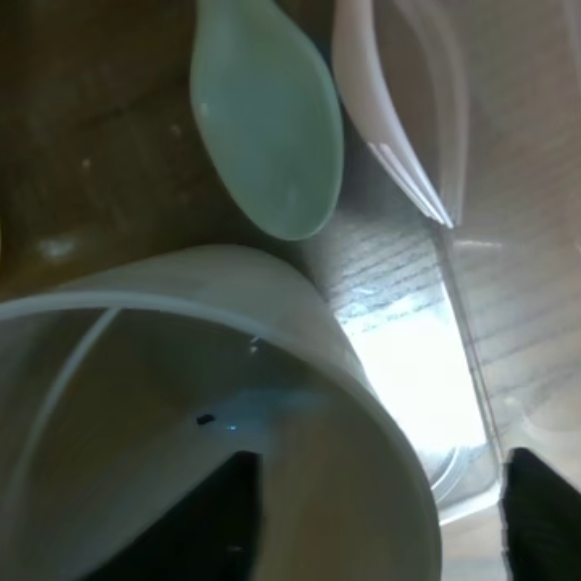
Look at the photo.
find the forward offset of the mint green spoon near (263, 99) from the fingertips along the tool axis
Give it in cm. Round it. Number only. 6
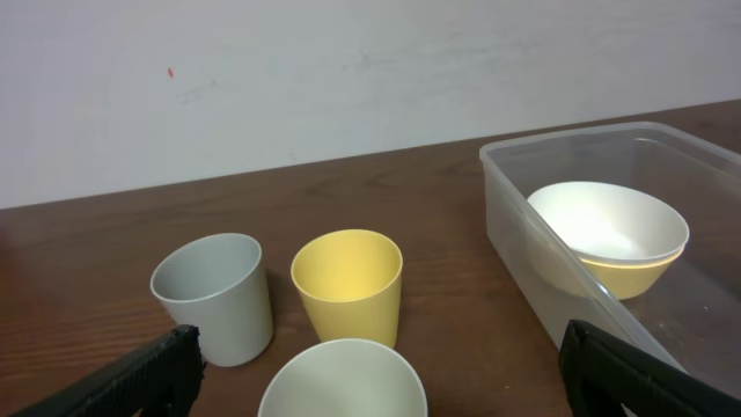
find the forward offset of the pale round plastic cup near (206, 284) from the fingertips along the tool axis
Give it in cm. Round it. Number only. 18
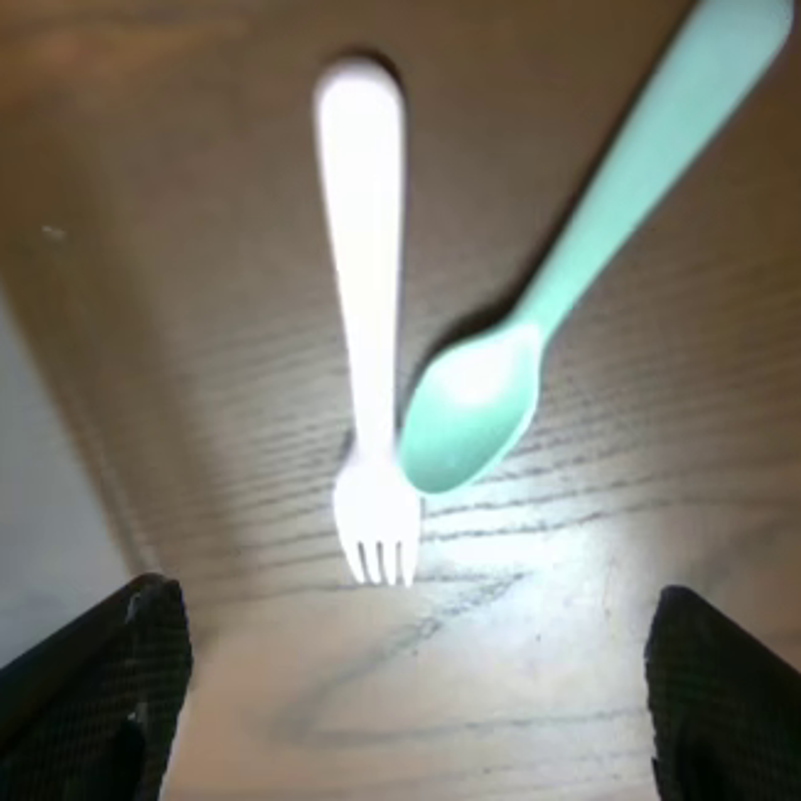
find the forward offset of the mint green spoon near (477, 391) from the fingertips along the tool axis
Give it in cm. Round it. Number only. 13
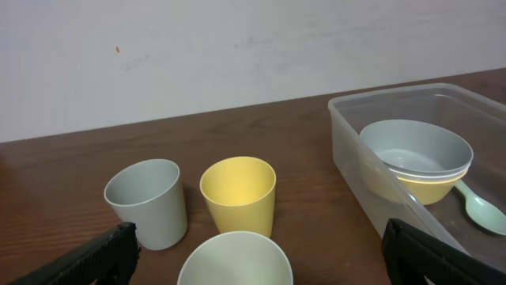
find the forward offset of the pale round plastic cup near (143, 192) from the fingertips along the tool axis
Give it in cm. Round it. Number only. 18
